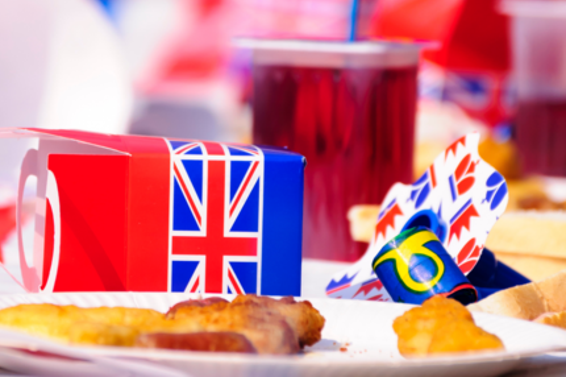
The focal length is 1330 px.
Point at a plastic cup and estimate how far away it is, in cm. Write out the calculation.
Pixel: (336, 124)
Edges: (325, 42), (354, 259)
Size in the image = √((354 − 325)² + (259 − 42)²) = 219 px
Real size ≈ 9.1 cm
Depth = focal length × real size ÷ size in the image = 1330 × 9.1 ÷ 219 = 55.3 cm
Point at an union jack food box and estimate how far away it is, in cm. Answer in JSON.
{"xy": [159, 215], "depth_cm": 45.9}
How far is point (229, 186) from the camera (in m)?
0.461
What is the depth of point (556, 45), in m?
0.791
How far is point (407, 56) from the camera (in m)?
0.562
